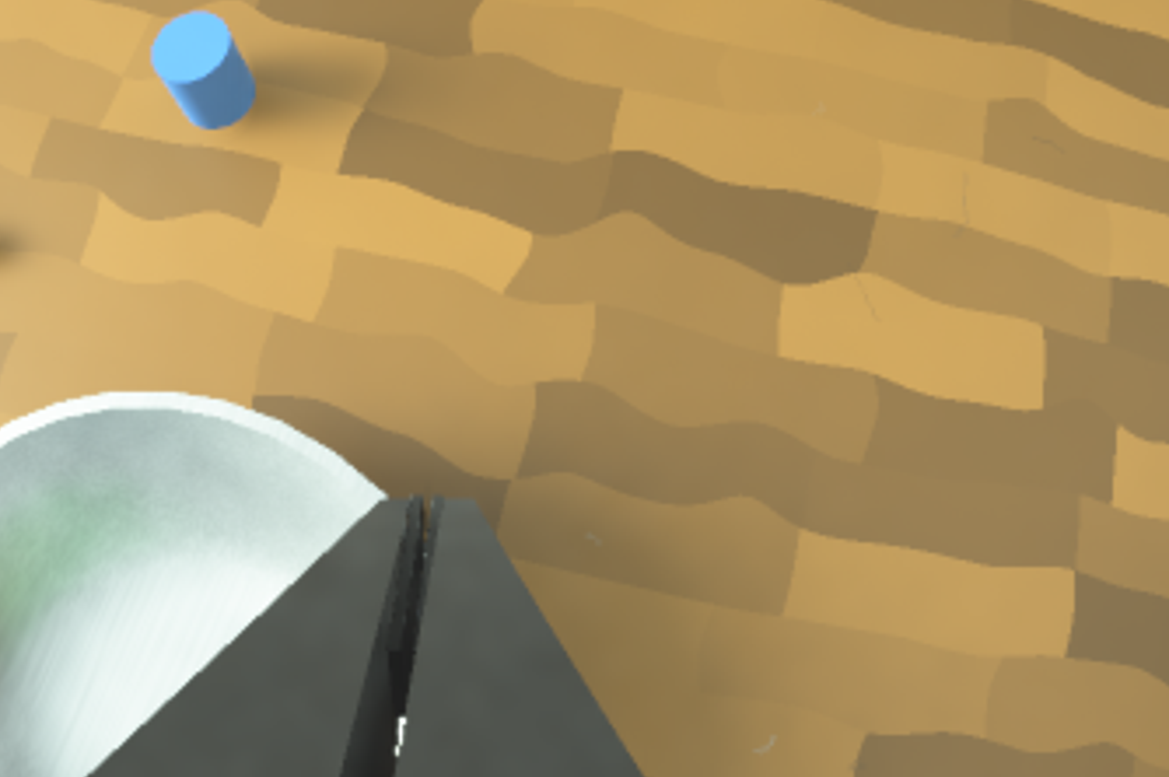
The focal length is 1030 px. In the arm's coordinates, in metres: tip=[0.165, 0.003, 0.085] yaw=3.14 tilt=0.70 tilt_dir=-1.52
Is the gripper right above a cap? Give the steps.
Cap: pixel (204, 71)
Spot straight below the gripper: (488, 575)
Error right in the image ≈ -0.061 m
Error up in the image ≈ 0.103 m
Image right, in the arm's axes = (cos(yaw), sin(yaw)) = (cos(3.14), sin(3.14)) = (-1.000, 0.002)
Image up, in the arm's axes = (-sin(yaw), cos(yaw)) = (-0.002, -1.000)
Move = error right × image right + error up × image up = -0.061 × (-1.000, 0.002) + 0.103 × (-0.002, -1.000) = (0.061, -0.103) m
Goal = tip + move = (0.165, 0.003) + (0.061, -0.103) = (0.226, -0.100) m
Distance to move = √(0.061² + (-0.103)²) = 0.120 m
Lined up (within 0.02 m)? 0.120 ≥ 0.02, so no
